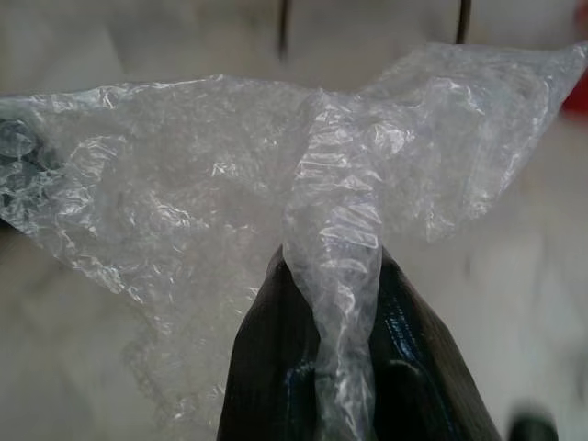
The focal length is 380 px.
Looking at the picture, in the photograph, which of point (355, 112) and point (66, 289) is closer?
point (355, 112)

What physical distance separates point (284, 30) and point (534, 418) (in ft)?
3.370

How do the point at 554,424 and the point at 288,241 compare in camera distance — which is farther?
the point at 554,424

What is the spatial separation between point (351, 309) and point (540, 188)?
902mm

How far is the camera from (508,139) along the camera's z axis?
109 millimetres

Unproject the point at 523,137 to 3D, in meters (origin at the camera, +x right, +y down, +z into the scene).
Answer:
(0.067, -0.024, 0.111)

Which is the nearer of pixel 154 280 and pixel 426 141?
pixel 426 141

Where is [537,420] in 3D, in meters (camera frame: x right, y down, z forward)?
(0.376, 0.313, 0.580)

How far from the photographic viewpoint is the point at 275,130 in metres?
0.112

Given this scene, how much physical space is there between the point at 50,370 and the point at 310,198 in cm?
92.9

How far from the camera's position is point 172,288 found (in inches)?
5.07

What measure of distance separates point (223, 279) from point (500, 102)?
10.1 centimetres

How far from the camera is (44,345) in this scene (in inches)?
31.08

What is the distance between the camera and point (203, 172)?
0.121m

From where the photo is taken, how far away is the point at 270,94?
114 mm

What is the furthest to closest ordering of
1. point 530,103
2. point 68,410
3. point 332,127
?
point 68,410 > point 530,103 > point 332,127

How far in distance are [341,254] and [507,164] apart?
0.243 ft

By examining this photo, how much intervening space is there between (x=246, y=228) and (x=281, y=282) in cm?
5.6

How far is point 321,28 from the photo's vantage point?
1.032m

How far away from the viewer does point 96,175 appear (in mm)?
125

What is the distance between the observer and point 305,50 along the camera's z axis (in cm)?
99.4

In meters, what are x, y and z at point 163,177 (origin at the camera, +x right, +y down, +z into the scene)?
(-0.044, -0.014, 0.124)

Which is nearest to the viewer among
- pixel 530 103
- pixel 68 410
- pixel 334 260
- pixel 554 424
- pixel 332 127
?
pixel 334 260
